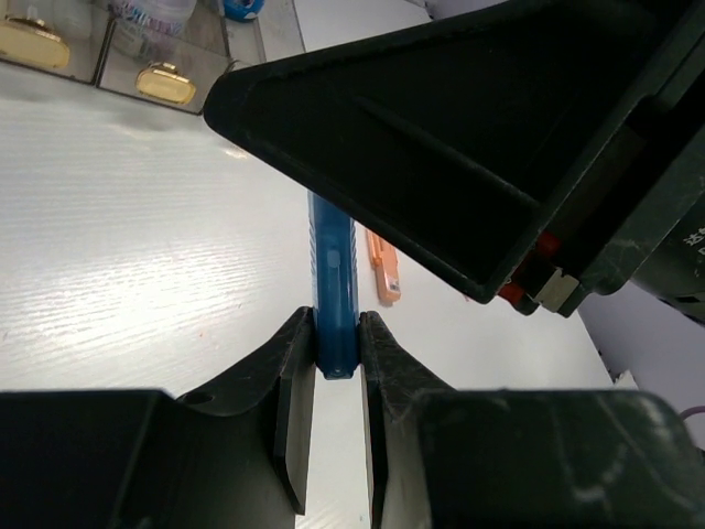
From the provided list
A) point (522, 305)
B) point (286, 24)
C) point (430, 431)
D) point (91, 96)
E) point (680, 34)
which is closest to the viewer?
point (430, 431)

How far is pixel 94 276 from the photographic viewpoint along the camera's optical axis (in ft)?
0.85

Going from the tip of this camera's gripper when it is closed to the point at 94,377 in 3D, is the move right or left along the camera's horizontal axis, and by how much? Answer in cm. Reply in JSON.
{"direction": "left", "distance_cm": 14.2}

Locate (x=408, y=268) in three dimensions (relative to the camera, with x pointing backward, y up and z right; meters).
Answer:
(-0.449, 0.003, 0.055)

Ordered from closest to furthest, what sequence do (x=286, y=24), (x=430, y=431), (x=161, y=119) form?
1. (x=430, y=431)
2. (x=161, y=119)
3. (x=286, y=24)

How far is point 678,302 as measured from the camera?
0.413 ft

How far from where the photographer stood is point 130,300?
0.27 meters

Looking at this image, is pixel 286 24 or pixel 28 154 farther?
pixel 286 24

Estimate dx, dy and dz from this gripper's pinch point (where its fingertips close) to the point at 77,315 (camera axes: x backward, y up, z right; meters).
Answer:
(-0.098, -0.010, -0.155)

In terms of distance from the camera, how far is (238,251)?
1.084 feet

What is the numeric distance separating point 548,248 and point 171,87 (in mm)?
295

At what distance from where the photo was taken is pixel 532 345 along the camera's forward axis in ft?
1.78

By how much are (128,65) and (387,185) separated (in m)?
0.28

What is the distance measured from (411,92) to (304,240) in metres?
0.29

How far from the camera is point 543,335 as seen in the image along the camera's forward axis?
571mm

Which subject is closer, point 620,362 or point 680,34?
point 680,34

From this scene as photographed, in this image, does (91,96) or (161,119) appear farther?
(161,119)

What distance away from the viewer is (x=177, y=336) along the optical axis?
27.8 centimetres

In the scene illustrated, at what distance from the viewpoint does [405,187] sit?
9.9 cm

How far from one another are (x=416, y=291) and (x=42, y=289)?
31.4 centimetres

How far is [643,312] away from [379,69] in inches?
28.53

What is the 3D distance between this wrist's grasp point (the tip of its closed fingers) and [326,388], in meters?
0.19

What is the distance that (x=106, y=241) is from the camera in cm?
27.3

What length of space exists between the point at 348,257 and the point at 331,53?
5.1cm

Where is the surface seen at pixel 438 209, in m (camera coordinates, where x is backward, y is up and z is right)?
(-0.099, 0.014, 0.019)

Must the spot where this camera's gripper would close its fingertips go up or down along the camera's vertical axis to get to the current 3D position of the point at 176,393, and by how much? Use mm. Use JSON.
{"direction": "down", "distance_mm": 60}

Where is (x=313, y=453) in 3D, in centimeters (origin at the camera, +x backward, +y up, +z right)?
(-9.3, -4.0, -0.9)
